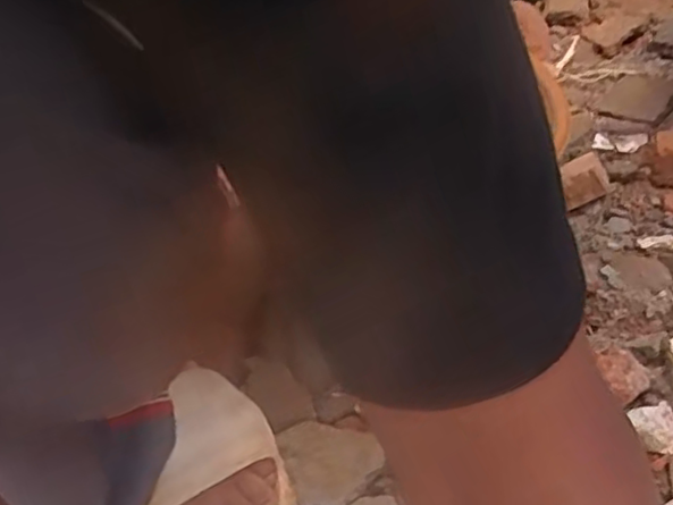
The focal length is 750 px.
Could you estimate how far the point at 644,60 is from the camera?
0.910 m

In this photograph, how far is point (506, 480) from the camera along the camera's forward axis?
0.602 feet

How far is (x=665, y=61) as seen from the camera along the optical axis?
0.888m

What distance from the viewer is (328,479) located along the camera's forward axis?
53.0cm

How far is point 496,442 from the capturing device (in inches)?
7.28

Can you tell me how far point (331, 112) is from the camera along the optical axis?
462 mm

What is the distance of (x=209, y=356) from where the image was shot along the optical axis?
55.2cm
